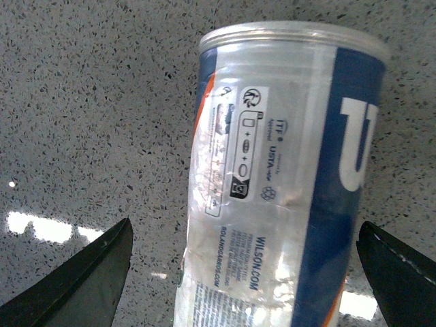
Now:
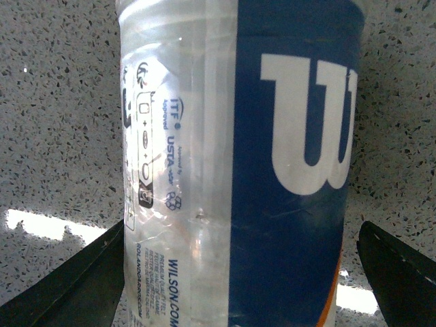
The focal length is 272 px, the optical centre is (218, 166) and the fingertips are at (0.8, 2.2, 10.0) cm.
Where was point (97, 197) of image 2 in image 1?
[116, 194]
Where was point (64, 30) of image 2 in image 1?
[93, 55]
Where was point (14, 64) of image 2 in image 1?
[50, 82]
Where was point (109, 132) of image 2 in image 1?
[128, 140]
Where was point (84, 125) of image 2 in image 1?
[108, 134]
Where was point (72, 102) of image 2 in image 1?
[98, 114]
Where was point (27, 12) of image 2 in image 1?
[63, 41]
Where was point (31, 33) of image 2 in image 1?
[66, 58]
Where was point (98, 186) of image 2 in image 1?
[118, 184]
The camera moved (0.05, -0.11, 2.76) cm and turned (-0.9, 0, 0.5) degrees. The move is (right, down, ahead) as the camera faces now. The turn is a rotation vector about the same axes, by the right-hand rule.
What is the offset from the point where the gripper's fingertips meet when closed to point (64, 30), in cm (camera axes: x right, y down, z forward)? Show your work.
In image 1: (93, 55)
Lens distortion: small
Without the rotation = (93, 55) rotated by (0.9, 0, -0.5) degrees = (91, 51)
Disparity in x = 91 - 64 = 27 px
Pixels from centre = 91 - 218 = -127 px
Depth = (focal length * move right - pixels from centre * move ahead) / disparity = (272 * 0.05 - (-127) * 2.76) / 27 = (13.6 - (-350.52)) / 27 = 364.12 / 27 = 13.5 cm
Right of the camera ~ -7.7 cm
Down from the camera ~ -6.9 cm
From the fingertips = (right, down, depth) - fingertips = (-7.7, -6.9, 13.5) - (0.8, 2.2, 10.0) = (-8.5, -9.1, 3.5) cm
Would the fingertips close on that exact spot? no
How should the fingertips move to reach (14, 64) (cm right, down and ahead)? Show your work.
In image 1: (50, 82)
Lens distortion: small
Without the rotation = (50, 82) rotated by (0.9, 0, -0.5) degrees = (48, 79)
Disparity in x = 48 - 14 = 34 px
Pixels from centre = 48 - 218 = -170 px
Depth = (focal length * move right - pixels from centre * move ahead) / disparity = (272 * 0.05 - (-170) * 2.76) / 34 = (13.6 - (-469.2)) / 34 = 482.8 / 34 = 14.2 cm
Right of the camera ~ -10.8 cm
Down from the camera ~ -5.4 cm
From the fingertips = (right, down, depth) - fingertips = (-10.8, -5.4, 14.2) - (0.8, 2.2, 10.0) = (-11.6, -7.6, 4.2) cm
Would the fingertips close on that exact spot? no
